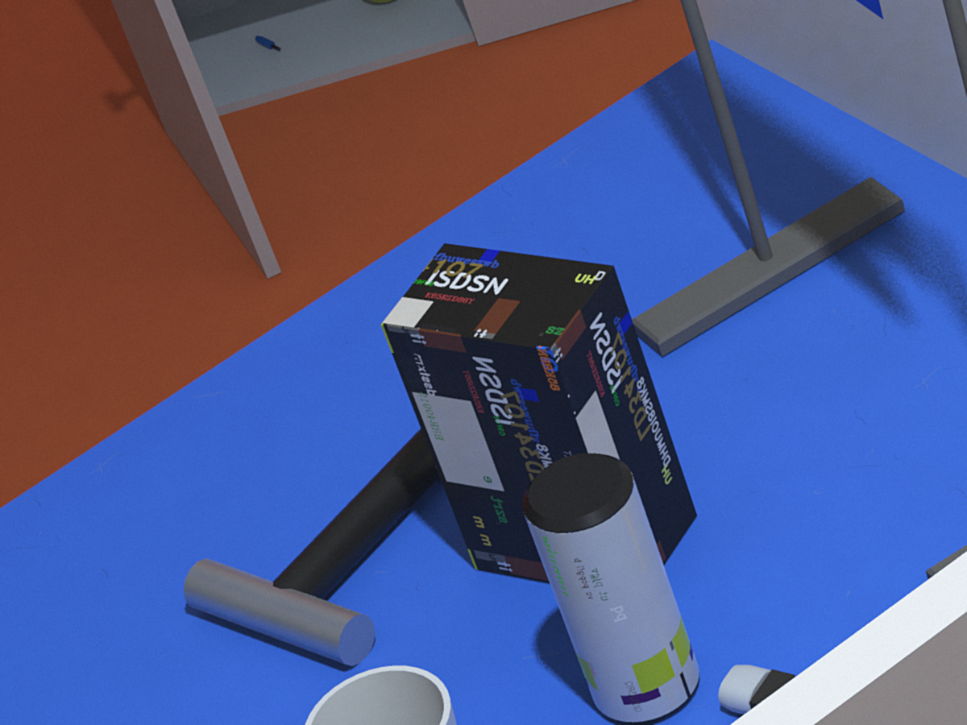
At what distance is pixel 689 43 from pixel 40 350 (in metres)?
0.680

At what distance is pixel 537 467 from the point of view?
182.6 centimetres

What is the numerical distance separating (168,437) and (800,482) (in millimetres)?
380

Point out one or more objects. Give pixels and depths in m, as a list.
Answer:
- plug (750, 686): 1.765 m

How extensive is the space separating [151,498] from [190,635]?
0.123 m

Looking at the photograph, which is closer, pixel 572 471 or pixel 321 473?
pixel 572 471

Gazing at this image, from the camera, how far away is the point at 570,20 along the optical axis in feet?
12.027

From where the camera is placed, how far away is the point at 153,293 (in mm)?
3510

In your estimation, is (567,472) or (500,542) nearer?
(567,472)

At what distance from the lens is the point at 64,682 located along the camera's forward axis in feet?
6.349

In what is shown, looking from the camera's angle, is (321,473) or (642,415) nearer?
(642,415)

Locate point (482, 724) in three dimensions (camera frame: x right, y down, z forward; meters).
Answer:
(-0.001, 0.176, 1.822)

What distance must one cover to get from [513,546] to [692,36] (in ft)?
0.922

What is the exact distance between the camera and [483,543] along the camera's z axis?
1892mm

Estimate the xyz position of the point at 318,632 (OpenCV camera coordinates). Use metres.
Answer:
(-0.082, 0.135, 1.874)

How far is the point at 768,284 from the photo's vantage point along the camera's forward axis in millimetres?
2013

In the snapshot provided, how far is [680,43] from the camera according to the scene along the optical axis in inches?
141.02

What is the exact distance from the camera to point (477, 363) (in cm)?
179.4
